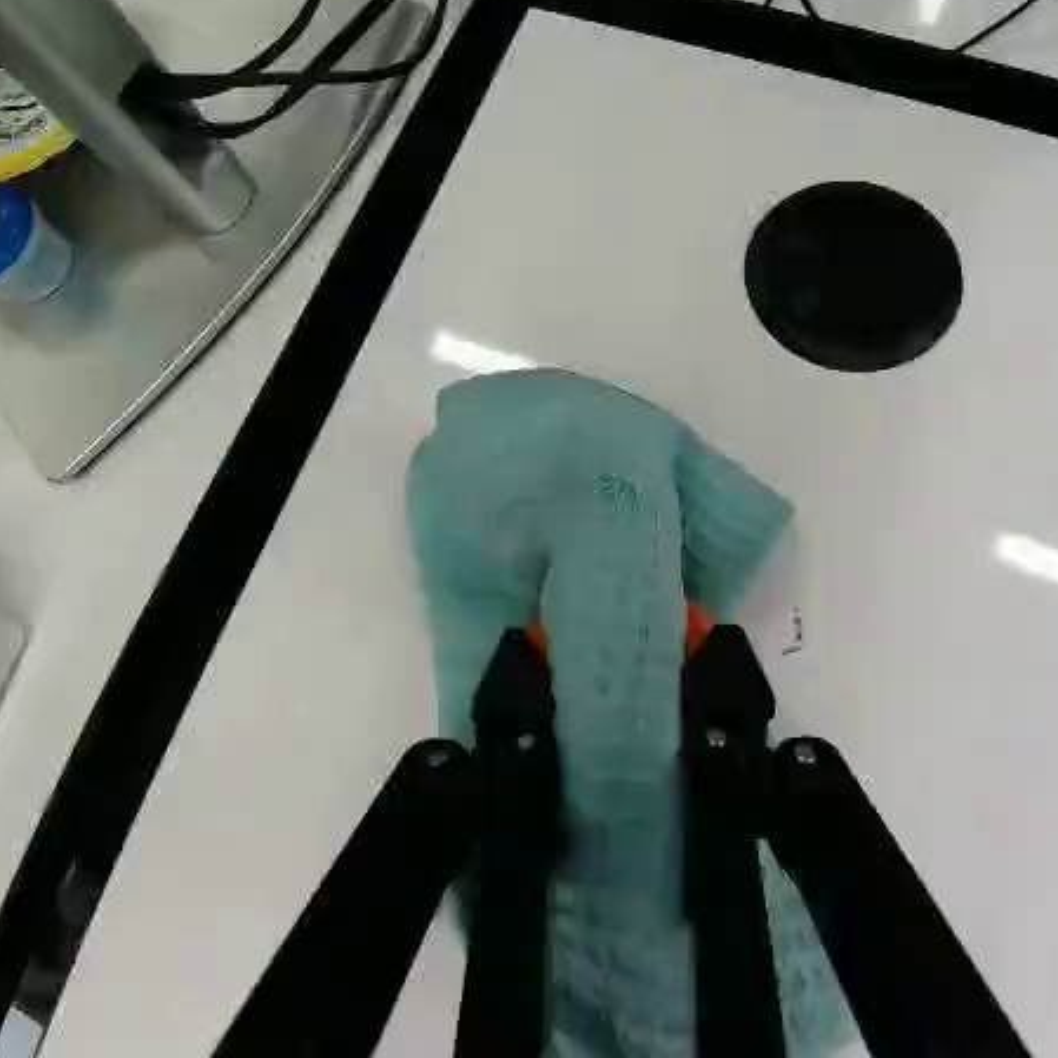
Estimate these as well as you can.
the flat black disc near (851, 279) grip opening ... 9.0 centimetres
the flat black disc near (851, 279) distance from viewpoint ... 23.3 centimetres
